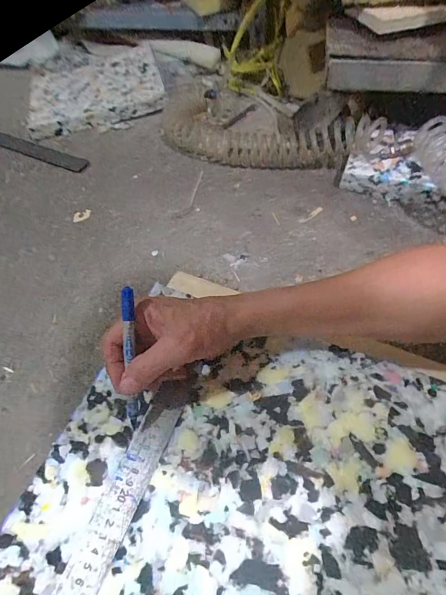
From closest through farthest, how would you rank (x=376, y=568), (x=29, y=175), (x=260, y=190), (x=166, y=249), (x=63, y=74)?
(x=376, y=568), (x=166, y=249), (x=260, y=190), (x=29, y=175), (x=63, y=74)

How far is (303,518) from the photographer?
27.7 centimetres

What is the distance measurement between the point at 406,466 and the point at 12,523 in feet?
1.05

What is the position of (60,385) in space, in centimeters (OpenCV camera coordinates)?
(-20.5, 11.1, 45.1)

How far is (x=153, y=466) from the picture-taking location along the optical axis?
305mm

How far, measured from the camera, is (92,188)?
65.0 cm

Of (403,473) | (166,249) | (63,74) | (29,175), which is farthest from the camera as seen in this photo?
(63,74)

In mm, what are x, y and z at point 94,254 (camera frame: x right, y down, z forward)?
(-203, -67, 565)

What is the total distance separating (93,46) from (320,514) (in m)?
1.10

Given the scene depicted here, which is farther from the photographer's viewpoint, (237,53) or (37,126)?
(237,53)

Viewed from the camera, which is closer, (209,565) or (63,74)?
(209,565)

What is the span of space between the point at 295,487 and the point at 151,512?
118 mm

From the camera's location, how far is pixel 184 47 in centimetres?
83.9

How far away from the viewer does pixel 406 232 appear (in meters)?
0.56

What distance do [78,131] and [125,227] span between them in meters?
0.30

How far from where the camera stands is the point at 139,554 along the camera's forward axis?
0.27 m

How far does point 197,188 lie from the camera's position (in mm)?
642

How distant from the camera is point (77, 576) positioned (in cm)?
26.5

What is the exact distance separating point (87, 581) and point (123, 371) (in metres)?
0.15

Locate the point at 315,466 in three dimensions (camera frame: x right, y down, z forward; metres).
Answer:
(0.077, 0.140, 0.298)

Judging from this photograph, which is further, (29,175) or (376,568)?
(29,175)

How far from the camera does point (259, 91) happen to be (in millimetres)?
791

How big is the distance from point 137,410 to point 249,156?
51.3 cm
